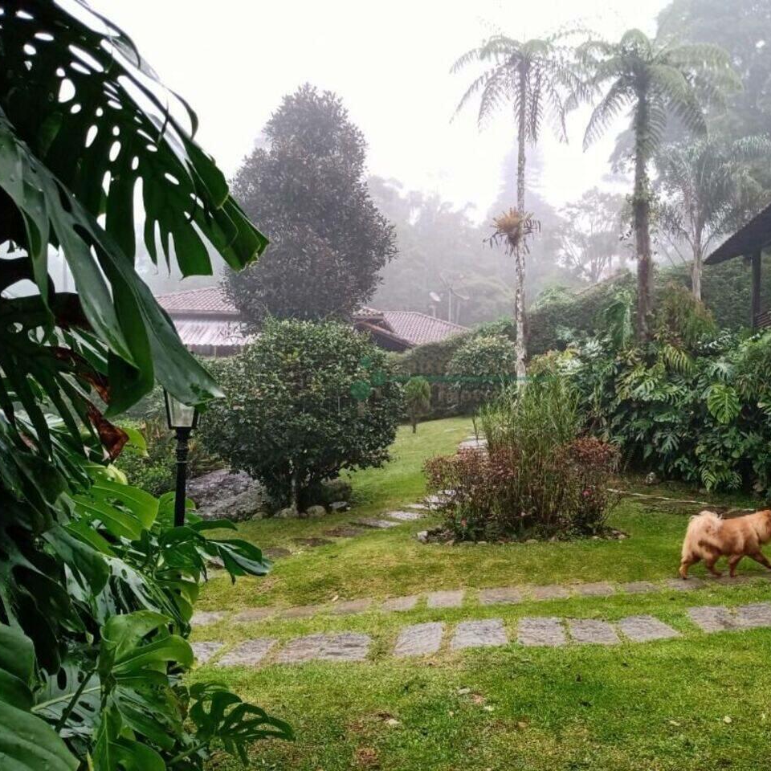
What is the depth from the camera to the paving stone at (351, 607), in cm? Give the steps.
Edges: (331, 609), (371, 604)
Actual size parallel to the image plane: about 22.9 cm
Size in pixels = sqrt((371 - 331)^2 + (609 - 604)^2) = 40 px
Focal length: about 650 px
Depth = focal length * actual size / size in pixels = 650 * 22.9 / 40 = 372.1 cm
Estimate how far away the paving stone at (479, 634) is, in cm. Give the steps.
Edges: (451, 640), (506, 635)
Actual size parallel to the image plane: about 25.8 cm
Size in pixels = sqrt((506 - 451)^2 + (640 - 635)^2) = 55 px
Depth = focal length * actual size / size in pixels = 650 * 25.8 / 55 = 304.9 cm
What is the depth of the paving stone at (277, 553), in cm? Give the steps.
Edges: (265, 555), (289, 550)
Actual size parallel to the image plane: about 19.3 cm
Size in pixels = sqrt((289 - 265)^2 + (555 - 550)^2) = 25 px
Depth = focal length * actual size / size in pixels = 650 * 19.3 / 25 = 501.8 cm
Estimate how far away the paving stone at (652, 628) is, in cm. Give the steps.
Edges: (618, 624), (679, 634)
Actual size parallel to the image plane: about 28.7 cm
Size in pixels = sqrt((679 - 618)^2 + (634 - 624)^2) = 62 px
Depth = focal length * actual size / size in pixels = 650 * 28.7 / 62 = 300.9 cm
